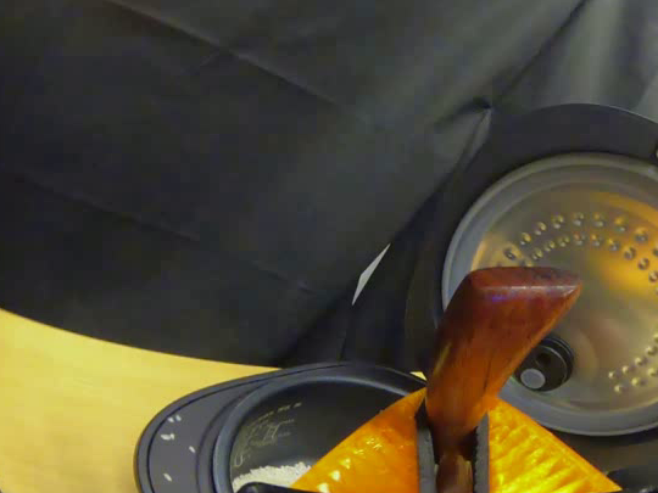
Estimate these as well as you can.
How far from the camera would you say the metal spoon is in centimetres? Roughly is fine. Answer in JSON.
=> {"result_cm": null}
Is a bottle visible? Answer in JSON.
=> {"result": false}
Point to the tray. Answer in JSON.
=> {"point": null}
Which has more distance from the camera: the point at (x=250, y=54) or the point at (x=356, y=326)? Answer in JSON.
=> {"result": "point at (x=356, y=326)"}
What is the range offset of the point at (x=193, y=80) behind the reddish-brown wooden spoon at (x=488, y=347) in centimetres? Roughly is fine. Answer in JSON.
=> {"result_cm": 54}
